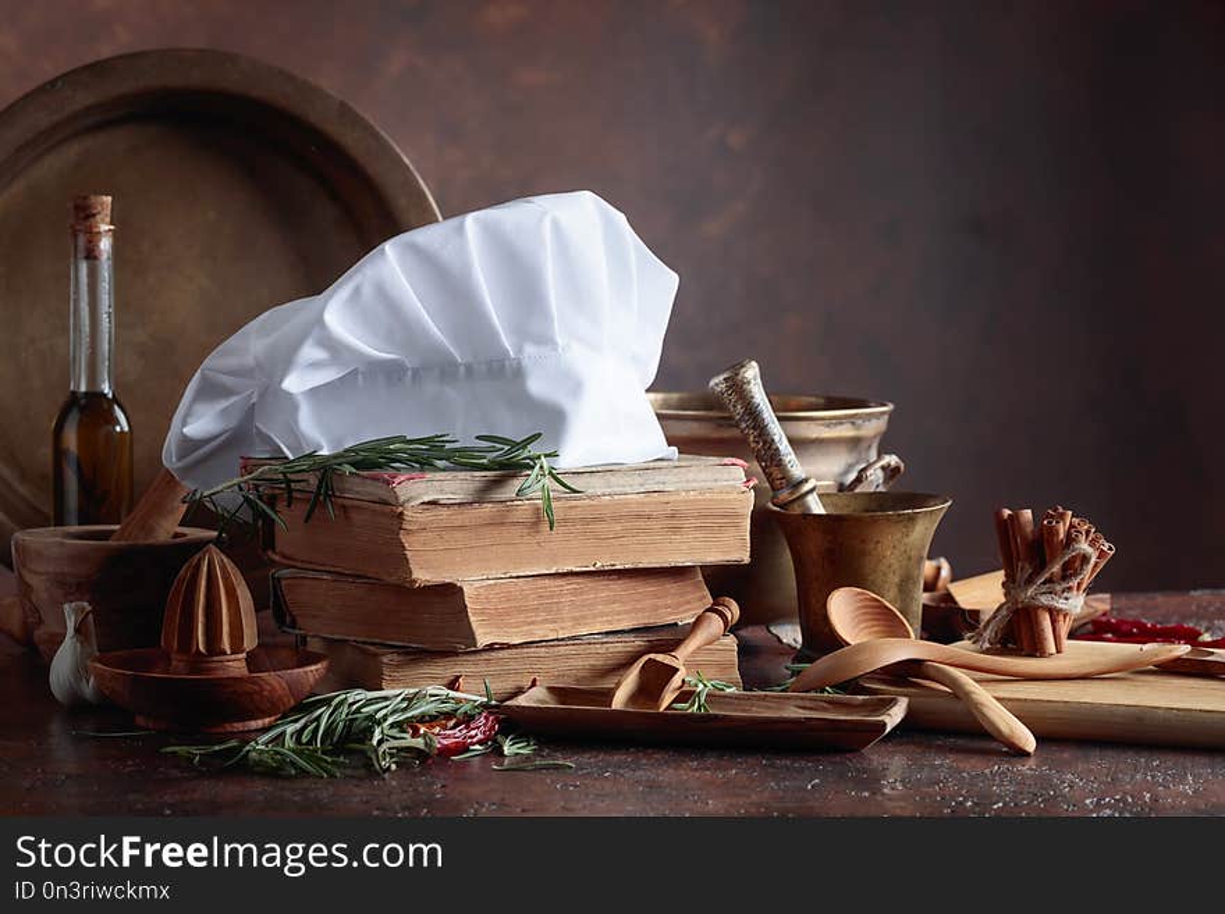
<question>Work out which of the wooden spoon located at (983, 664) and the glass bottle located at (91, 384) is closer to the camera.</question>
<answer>The wooden spoon.</answer>
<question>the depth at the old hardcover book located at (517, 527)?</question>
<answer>1.2 m.</answer>
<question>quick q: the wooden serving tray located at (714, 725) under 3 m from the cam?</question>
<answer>Yep.</answer>
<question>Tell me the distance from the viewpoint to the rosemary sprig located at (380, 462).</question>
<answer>1.2 m.</answer>
